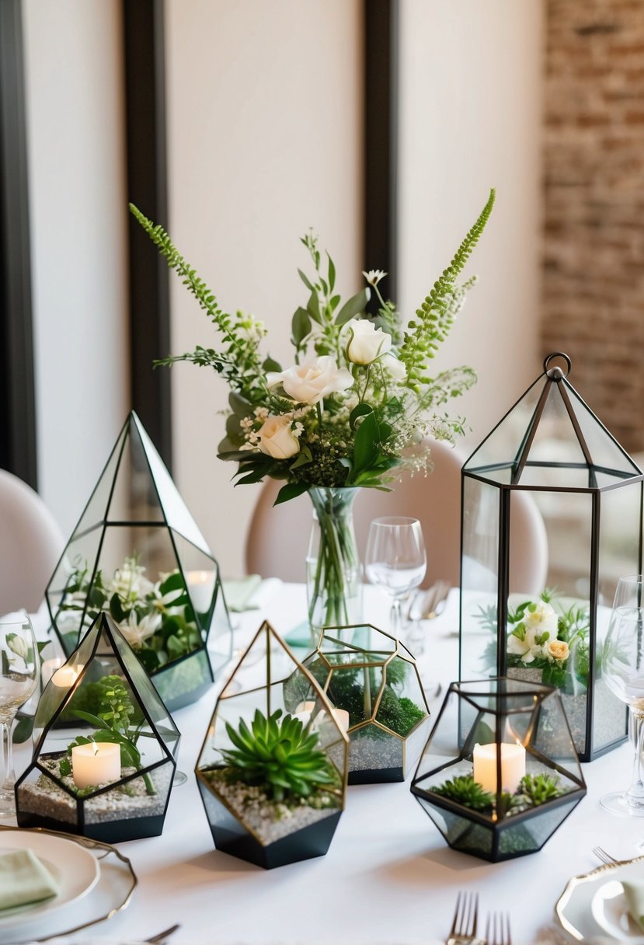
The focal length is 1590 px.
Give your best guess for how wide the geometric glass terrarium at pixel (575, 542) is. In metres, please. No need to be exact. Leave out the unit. 0.2
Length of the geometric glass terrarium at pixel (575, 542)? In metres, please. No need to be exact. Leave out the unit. 0.4
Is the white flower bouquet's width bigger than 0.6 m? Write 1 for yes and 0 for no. 0
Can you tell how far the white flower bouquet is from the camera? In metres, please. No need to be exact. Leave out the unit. 1.7
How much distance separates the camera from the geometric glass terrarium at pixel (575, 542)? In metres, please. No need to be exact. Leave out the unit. 1.6
